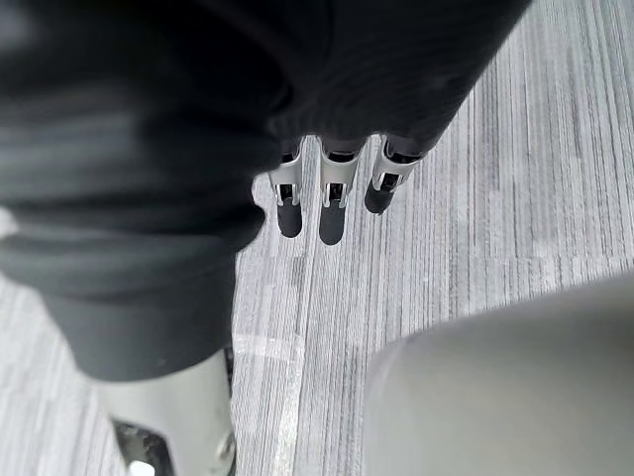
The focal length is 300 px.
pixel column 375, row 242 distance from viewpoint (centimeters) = 57.7
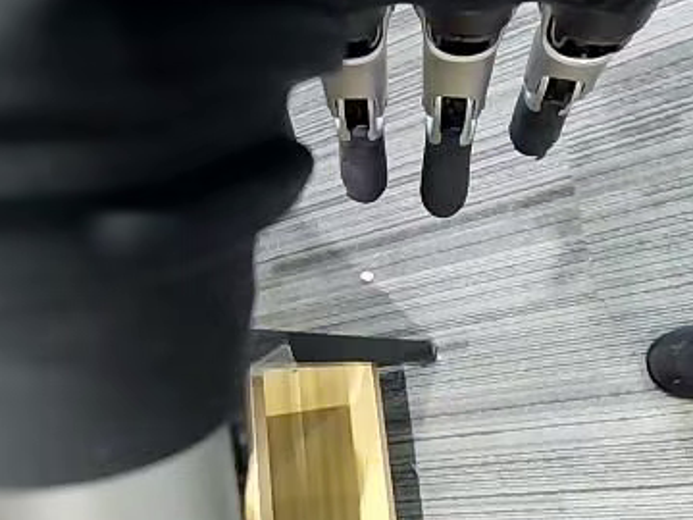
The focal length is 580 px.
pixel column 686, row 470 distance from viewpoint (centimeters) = 49.7
